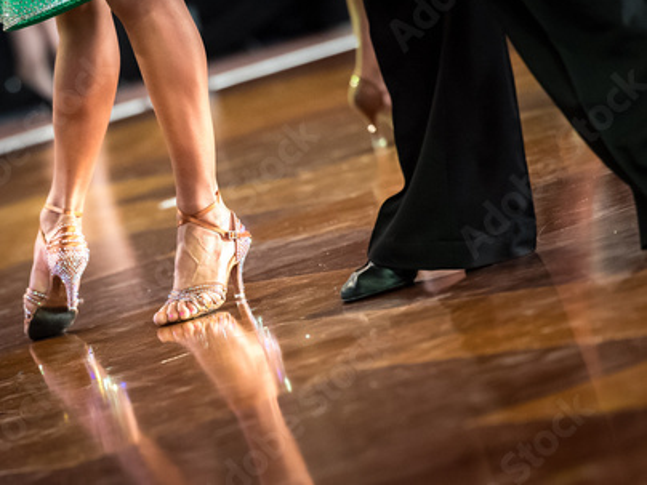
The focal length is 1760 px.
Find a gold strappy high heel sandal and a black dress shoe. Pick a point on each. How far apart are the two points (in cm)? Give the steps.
Gold strappy high heel sandal: at (61, 279), depth: about 278.8 cm
Black dress shoe: at (375, 282), depth: about 249.6 cm
Offset across the image: about 47.7 cm
Depth offset = 278.8 - 249.6 = 29.2 cm
Distance = sqrt(offset across the image^2 + depth offset^2) = sqrt(47.7^2 + 29.2^2) = 55.9 cm
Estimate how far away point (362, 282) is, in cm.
249.7
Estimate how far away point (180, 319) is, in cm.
264.8
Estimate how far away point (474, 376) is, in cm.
207.0
